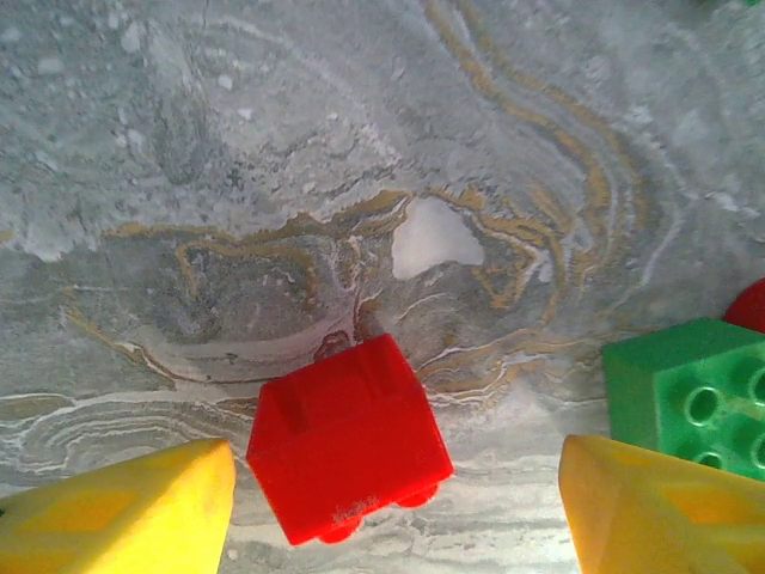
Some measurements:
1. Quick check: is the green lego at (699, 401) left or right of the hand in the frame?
right
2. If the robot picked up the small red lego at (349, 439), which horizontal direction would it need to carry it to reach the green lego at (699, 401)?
right
